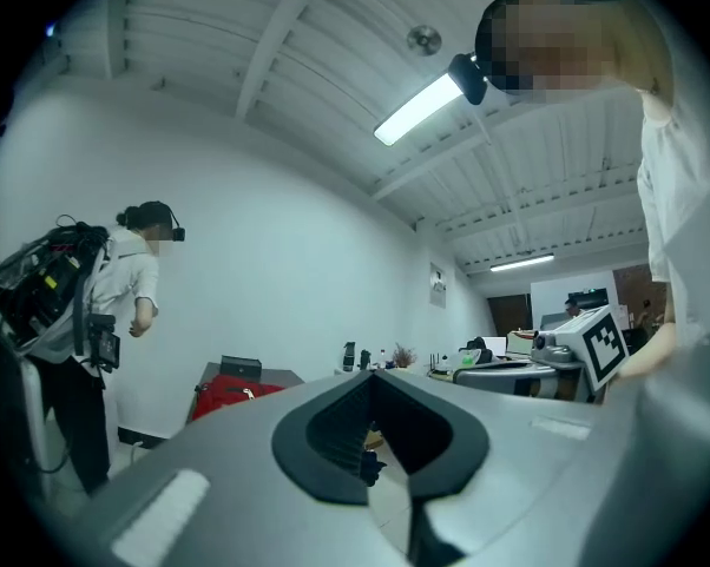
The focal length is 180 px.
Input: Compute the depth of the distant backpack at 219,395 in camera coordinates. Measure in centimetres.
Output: The depth is 38.1 cm.
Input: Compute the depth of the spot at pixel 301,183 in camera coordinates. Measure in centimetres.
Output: The depth is 151.1 cm.
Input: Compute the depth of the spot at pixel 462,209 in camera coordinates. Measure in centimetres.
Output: The depth is 216.2 cm.
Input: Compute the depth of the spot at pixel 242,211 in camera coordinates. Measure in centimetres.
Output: The depth is 117.8 cm.
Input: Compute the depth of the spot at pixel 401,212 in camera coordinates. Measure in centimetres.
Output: The depth is 248.9 cm.
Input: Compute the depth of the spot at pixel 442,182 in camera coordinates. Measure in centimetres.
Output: The depth is 182.2 cm.
